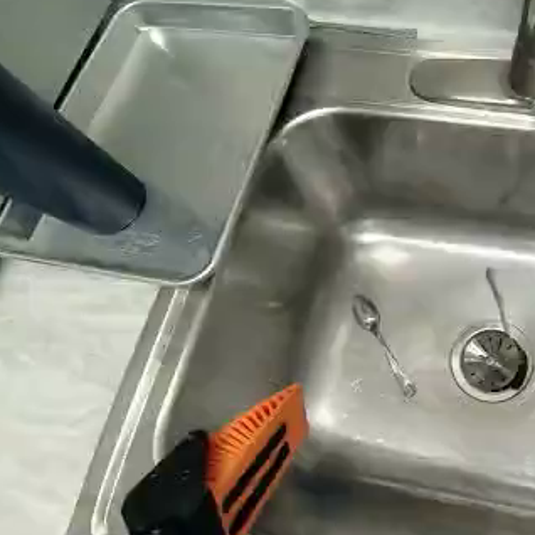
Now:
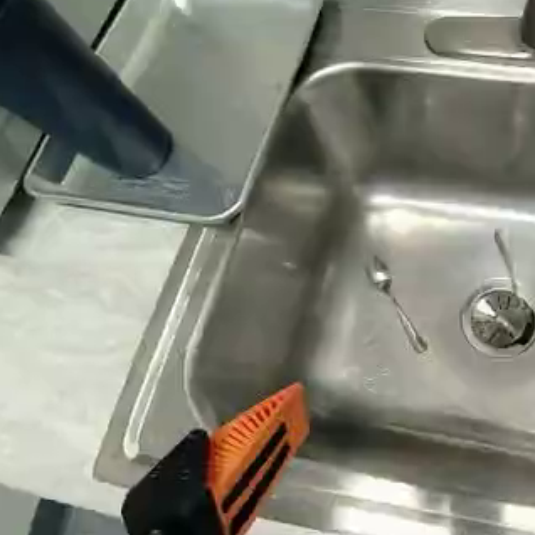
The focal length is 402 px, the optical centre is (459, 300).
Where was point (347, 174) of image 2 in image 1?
[331, 212]
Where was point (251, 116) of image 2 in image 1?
[228, 166]
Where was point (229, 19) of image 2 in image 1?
[207, 59]
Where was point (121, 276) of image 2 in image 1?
[91, 340]
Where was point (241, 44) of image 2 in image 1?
[219, 86]
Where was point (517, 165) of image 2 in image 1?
[508, 205]
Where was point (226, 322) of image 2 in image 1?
[200, 386]
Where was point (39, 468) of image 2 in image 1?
out of view
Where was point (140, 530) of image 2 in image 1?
on the gripper
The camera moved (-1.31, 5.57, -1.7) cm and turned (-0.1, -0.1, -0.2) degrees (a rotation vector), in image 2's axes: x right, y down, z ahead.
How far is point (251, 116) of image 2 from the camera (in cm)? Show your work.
Same point in image 1: (228, 166)
Lens distortion: small
Corrected for the turn = (228, 166) rotated by (0.1, 0.1, 0.2) degrees = (229, 165)
Parallax in y = 165 - 116 = 49 px
Pixels from centre = 165 - 300 = -135 px
Depth = (focal length × move down - pixels from centre × move ahead) / parallax = (402 × 5.57 - (-135) × (-1.7)) / 49 = (2239.14 - 229.5) / 49 = 2009.64 / 49 = 41.0 cm
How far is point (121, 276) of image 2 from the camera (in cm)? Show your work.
Same point in image 1: (91, 340)
Lens distortion: small
Corrected for the turn = (91, 340) rotated by (0.1, 0.1, 0.2) degrees = (92, 338)
Parallax in y = 338 - 276 = 62 px
Pixels from centre = 338 - 300 = 38 px
Depth = (focal length × move down - pixels from centre × move ahead) / parallax = (402 × 5.57 - 38 × (-1.7)) / 62 = (2239.14 - (-64.6)) / 62 = 2303.74 / 62 = 37.2 cm
